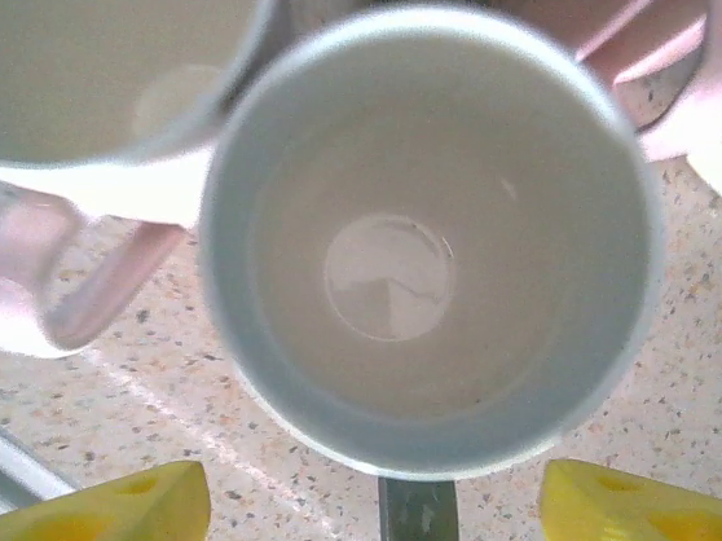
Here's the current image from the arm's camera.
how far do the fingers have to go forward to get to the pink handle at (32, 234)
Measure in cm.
3 centimetres
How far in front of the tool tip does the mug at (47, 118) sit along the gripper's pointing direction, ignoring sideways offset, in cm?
7 centimetres
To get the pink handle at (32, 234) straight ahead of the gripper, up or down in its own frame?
Up
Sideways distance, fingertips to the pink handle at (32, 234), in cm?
7 centimetres left
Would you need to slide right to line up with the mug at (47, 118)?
No
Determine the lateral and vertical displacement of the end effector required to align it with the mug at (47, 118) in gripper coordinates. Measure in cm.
8 centimetres left / 6 centimetres up
